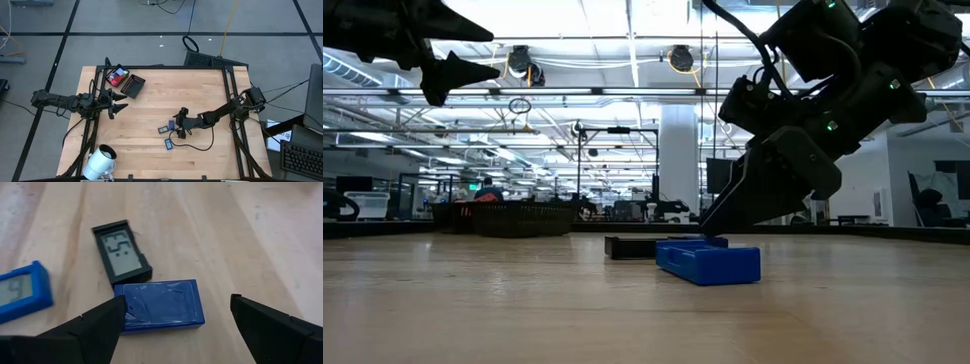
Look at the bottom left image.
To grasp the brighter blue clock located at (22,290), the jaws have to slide left.
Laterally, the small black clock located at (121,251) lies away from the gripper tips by 4cm to the left.
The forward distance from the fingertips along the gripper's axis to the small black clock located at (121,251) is 4cm.
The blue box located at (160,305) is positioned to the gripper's left.
